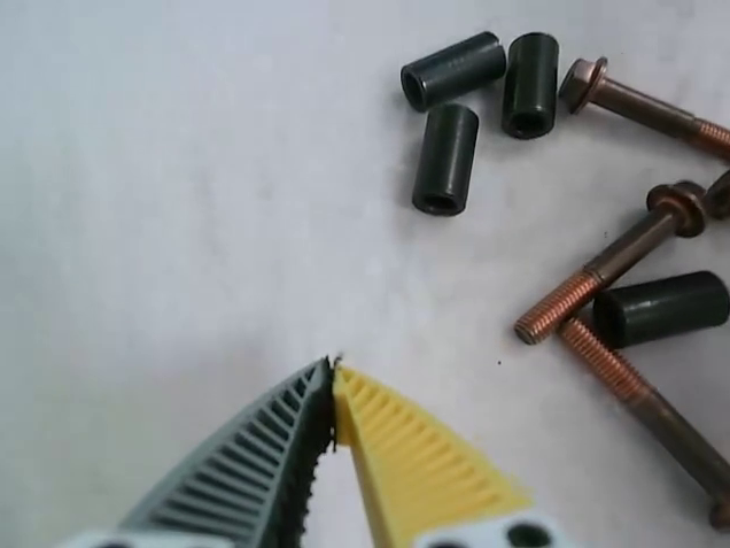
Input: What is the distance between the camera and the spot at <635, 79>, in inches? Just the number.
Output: 7.8
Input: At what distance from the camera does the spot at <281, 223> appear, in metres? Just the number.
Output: 0.181
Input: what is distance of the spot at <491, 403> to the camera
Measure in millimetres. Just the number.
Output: 158
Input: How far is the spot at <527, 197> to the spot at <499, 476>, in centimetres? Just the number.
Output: 11.5
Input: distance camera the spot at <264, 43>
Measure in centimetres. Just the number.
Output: 21.1
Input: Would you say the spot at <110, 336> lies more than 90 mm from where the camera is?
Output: Yep
